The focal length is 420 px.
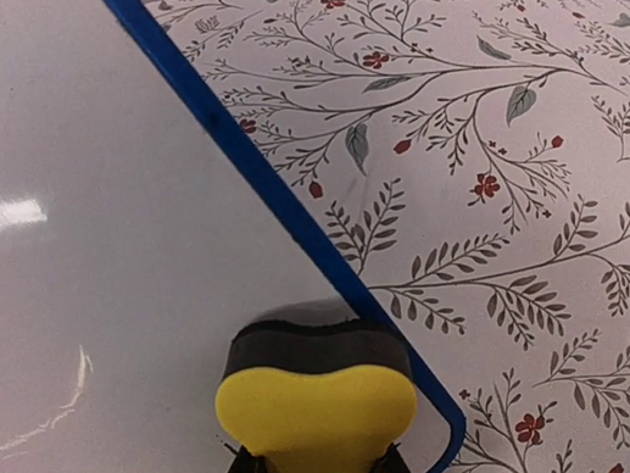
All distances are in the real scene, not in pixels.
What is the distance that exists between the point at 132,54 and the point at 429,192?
0.155 meters

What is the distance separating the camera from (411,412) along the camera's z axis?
0.072 metres

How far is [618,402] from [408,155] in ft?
0.510

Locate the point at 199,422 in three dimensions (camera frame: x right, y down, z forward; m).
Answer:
(-0.028, 0.045, 0.092)

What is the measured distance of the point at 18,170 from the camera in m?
0.068

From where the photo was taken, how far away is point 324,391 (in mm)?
71

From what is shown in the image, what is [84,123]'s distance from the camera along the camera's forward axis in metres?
0.070

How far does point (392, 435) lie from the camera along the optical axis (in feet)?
0.243

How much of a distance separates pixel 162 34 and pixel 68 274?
2.03 inches

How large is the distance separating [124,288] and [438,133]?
176 mm

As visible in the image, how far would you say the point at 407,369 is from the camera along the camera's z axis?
74 millimetres

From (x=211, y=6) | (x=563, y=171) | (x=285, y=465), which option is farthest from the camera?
(x=211, y=6)

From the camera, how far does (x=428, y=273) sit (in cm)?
17.8

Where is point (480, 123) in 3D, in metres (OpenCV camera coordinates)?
(0.088, -0.060, 0.203)

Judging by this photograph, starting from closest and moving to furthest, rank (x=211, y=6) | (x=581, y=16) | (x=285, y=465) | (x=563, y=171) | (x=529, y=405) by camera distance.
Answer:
(x=285, y=465) < (x=529, y=405) < (x=563, y=171) < (x=581, y=16) < (x=211, y=6)

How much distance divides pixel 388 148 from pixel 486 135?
53 millimetres

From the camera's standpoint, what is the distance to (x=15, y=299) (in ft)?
0.237

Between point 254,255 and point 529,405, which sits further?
point 529,405

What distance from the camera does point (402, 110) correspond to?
0.217 meters

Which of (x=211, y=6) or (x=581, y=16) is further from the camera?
(x=211, y=6)

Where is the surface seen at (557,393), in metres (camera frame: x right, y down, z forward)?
(0.101, 0.065, 0.144)

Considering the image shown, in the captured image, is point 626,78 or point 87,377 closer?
point 87,377

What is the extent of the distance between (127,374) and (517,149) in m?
0.197
